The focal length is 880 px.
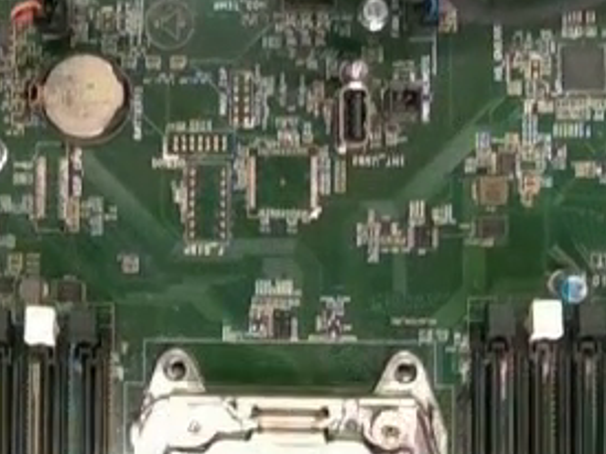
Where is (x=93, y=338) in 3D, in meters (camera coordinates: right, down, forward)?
(-0.048, 0.026, 0.201)

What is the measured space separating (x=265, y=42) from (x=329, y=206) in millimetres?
43

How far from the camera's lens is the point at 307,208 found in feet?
0.70

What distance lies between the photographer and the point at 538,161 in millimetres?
217

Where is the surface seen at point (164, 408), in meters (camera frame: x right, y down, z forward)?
(-0.033, 0.043, 0.210)

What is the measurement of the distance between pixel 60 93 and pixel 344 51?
0.230 ft

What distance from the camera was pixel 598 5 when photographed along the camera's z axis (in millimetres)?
218

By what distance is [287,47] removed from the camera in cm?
21.4

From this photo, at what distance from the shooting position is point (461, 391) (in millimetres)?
216

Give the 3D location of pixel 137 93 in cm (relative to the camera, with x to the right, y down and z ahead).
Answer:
(-4.1, -3.3, 21.3)

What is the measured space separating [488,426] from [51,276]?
111mm

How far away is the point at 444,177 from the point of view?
21.6cm

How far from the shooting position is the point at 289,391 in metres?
0.21

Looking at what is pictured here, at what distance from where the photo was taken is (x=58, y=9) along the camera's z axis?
200 mm

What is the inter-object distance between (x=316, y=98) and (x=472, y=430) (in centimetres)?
8.8

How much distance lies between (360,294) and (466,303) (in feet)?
0.08

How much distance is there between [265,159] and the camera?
0.21 metres

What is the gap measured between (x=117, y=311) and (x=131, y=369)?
1.4 cm
